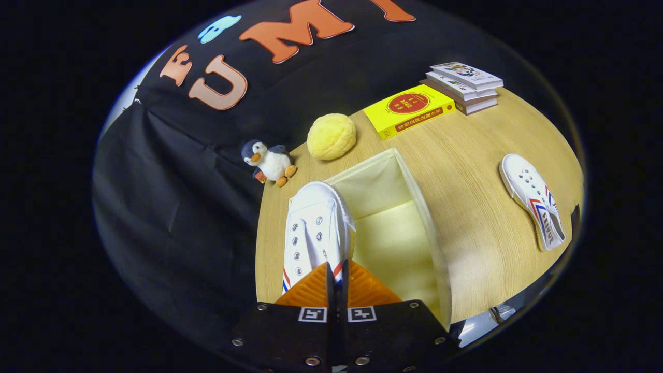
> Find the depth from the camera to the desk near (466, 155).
Approx. 29.2 cm
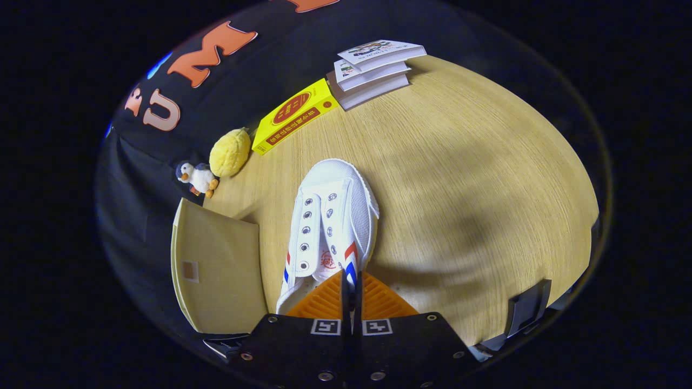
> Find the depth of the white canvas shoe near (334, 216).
Approx. 16.5 cm
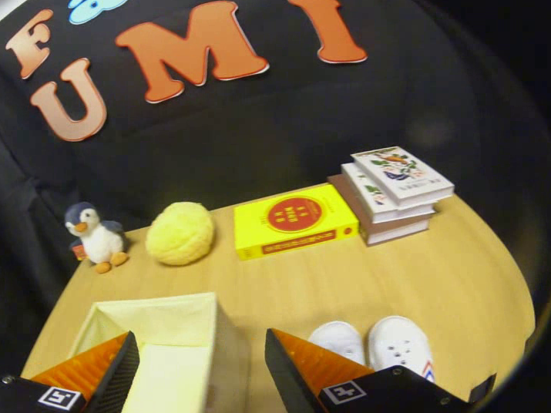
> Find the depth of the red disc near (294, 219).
Approx. 56.5 cm
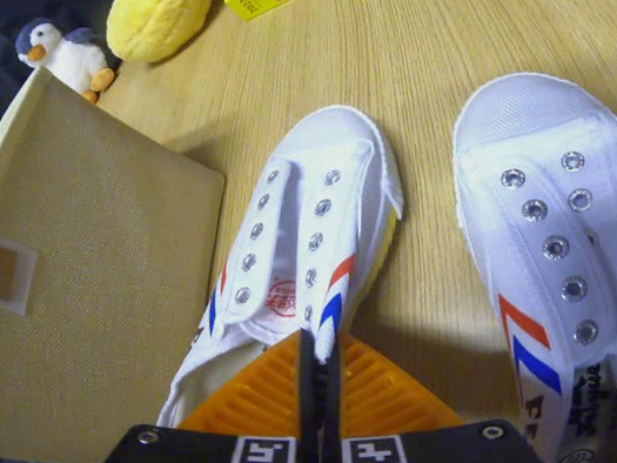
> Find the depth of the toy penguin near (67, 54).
Approx. 53.0 cm
